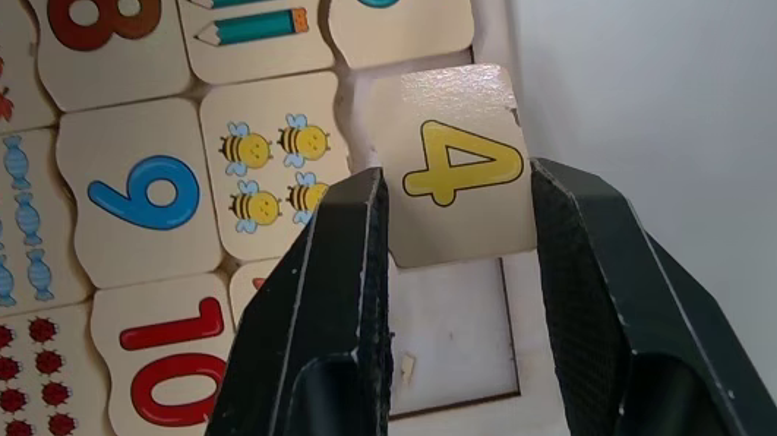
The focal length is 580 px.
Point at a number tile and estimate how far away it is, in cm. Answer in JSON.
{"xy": [445, 130], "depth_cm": 10.0}
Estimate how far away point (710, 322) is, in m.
0.062
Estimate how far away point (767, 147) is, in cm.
12.4
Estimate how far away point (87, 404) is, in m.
0.117
